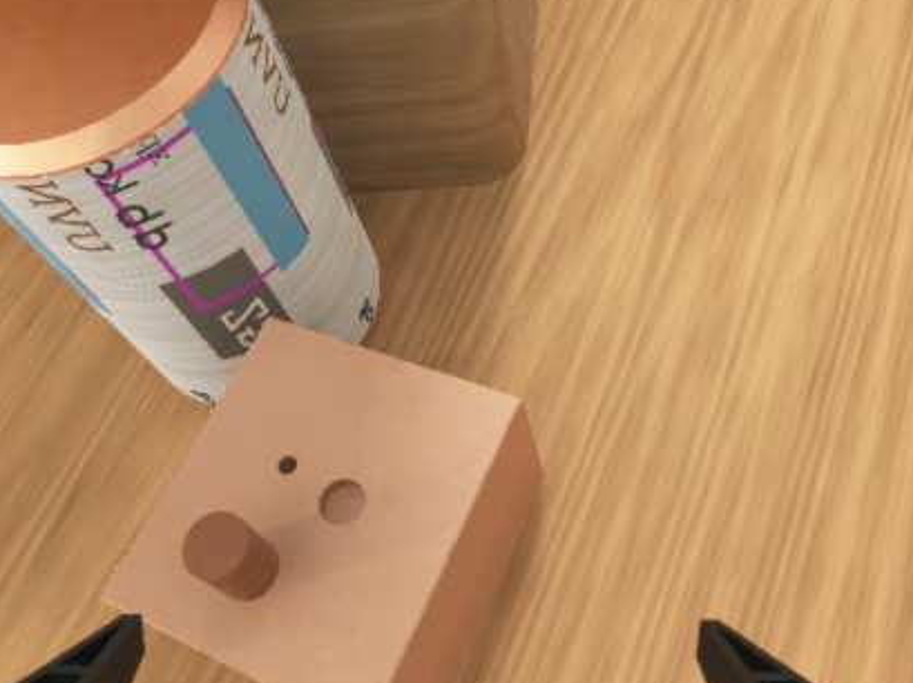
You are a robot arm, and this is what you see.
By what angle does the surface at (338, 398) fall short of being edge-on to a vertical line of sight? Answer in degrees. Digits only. 90
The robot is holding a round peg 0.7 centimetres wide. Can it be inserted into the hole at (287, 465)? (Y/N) N
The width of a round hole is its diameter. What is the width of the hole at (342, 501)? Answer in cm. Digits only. 1.0
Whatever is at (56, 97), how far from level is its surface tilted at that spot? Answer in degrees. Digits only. 0
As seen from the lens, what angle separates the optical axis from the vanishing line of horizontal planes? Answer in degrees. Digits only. 58
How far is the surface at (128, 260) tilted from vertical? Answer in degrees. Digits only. 0
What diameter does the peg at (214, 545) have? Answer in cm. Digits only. 1.4
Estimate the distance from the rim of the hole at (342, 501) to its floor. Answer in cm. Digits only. 0.4
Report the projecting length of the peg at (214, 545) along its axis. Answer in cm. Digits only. 1.7
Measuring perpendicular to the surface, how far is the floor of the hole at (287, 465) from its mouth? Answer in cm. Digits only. 0.5
